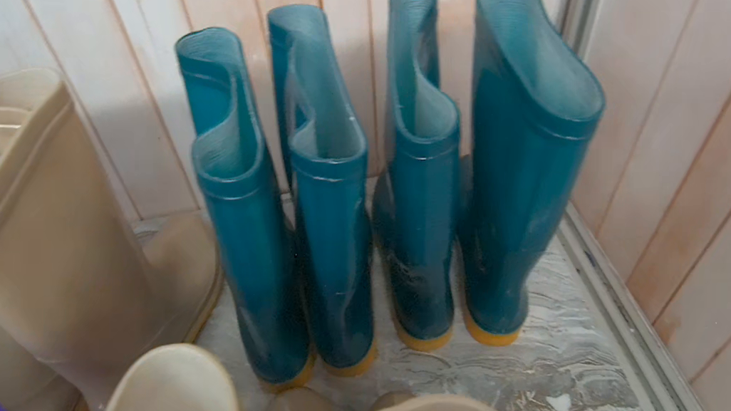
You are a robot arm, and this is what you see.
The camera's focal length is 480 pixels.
Actual length of the dark teal boot at (234, 172), please. Report lengths in centimetres. A rough figure will do. -> 28 cm
Is the dark teal boot at (234, 172) small enough across to fit a 5 cm opening? -> yes
Please report the distance between the lens and the bright blue boot at (420, 184). Report lengths in centimetres. A rough figure will do. -> 28 cm
